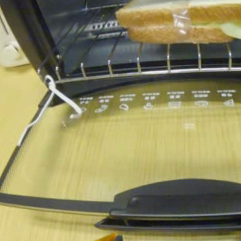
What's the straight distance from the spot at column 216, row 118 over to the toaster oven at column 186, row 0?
Around 0.108 meters.
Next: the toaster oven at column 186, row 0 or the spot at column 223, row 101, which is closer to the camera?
The toaster oven at column 186, row 0.
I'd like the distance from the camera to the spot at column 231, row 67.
Around 0.171 meters.
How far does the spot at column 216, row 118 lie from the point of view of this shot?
Around 0.194 meters.
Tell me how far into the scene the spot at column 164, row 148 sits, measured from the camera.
Around 0.187 meters.
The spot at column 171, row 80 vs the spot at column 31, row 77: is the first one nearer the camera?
Yes.
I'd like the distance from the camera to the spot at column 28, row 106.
Around 0.273 meters.
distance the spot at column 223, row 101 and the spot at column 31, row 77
Around 0.236 meters.
